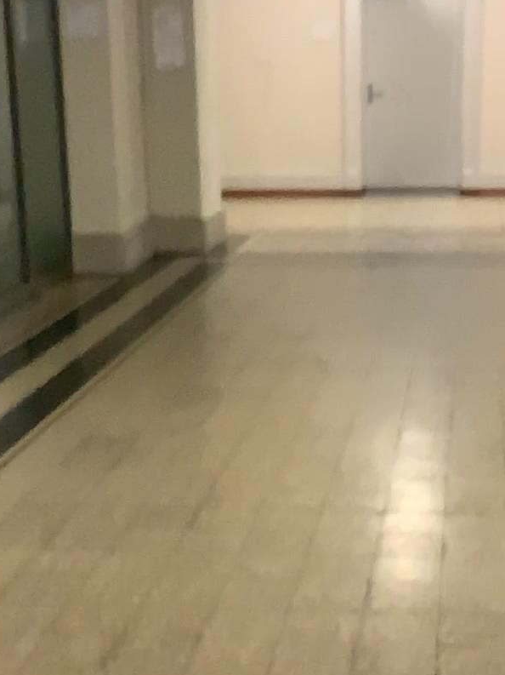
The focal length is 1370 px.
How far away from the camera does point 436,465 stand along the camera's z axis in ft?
15.5

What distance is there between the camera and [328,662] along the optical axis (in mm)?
3268

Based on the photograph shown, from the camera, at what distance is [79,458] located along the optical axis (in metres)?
4.92

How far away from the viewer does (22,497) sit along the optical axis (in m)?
4.55

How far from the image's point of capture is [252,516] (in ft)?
14.1

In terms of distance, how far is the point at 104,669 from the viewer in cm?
327
